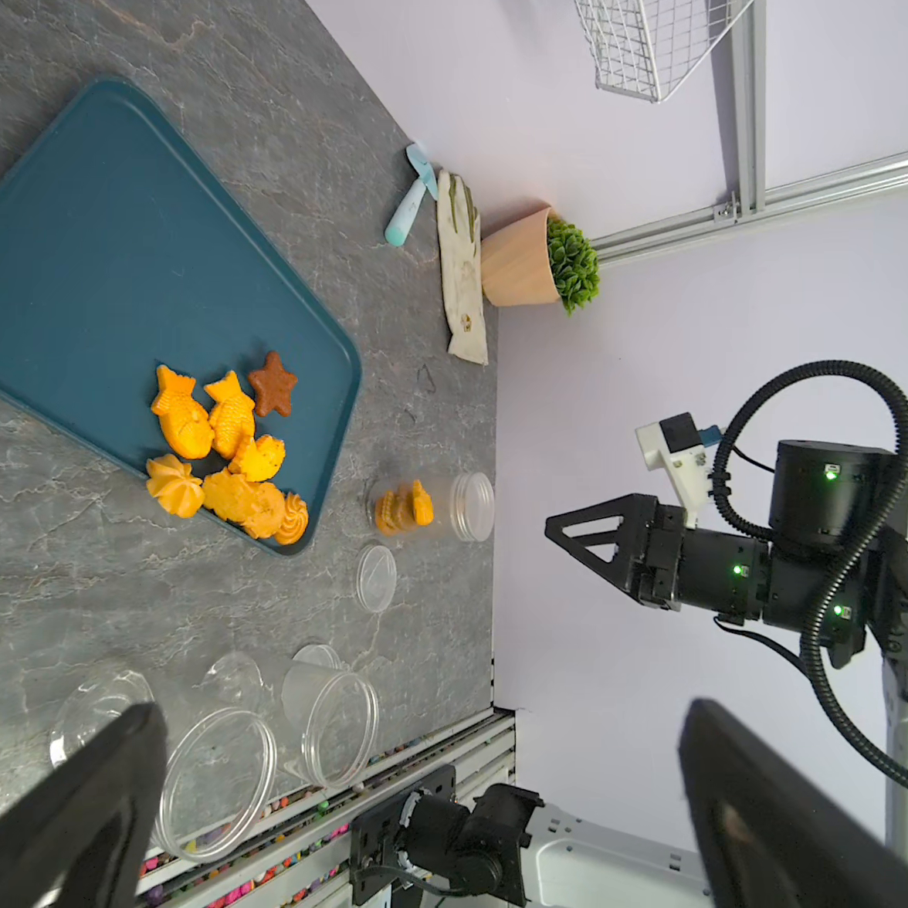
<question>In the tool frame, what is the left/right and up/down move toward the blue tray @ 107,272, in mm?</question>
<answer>Go 194 millimeters to the left and 26 millimeters up.</answer>
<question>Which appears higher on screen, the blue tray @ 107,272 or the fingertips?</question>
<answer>The blue tray @ 107,272 is higher in the image.</answer>
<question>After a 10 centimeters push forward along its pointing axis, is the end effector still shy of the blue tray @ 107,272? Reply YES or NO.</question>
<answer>YES</answer>
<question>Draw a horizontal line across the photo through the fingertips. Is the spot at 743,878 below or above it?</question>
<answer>In the photo, the spot at 743,878 is below the fingertips.</answer>
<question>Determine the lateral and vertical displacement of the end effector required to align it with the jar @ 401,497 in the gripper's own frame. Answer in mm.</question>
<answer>In the gripper frame, pointing the fingers straight at the jar @ 401,497 calls for a shift of 8 millimeters to the left and 208 millimeters down.</answer>
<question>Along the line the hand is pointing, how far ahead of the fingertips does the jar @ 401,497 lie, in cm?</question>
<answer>Approximately 39.4 centimeters.</answer>
